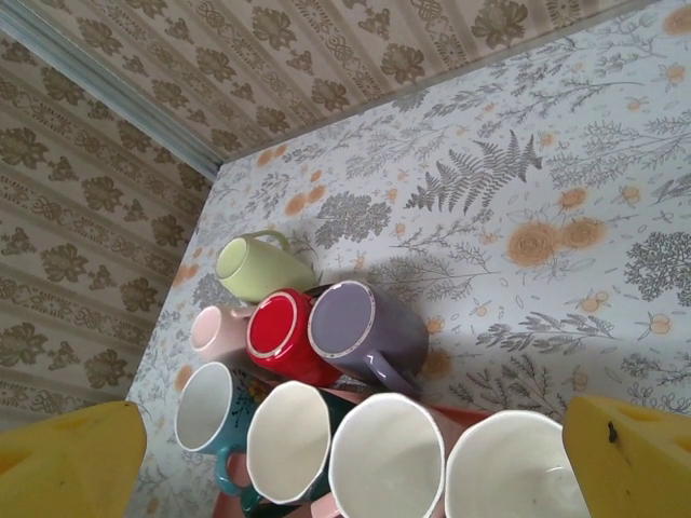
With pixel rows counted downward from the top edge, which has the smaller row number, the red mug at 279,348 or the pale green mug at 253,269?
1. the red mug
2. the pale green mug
2
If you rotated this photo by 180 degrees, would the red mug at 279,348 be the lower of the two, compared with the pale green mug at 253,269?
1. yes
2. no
2
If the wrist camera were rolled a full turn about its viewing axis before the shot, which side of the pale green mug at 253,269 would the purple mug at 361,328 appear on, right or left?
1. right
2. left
1
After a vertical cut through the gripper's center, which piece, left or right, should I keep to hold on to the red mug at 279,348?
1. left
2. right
1
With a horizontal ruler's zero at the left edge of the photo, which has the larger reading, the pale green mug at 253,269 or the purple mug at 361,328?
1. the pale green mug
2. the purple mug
2
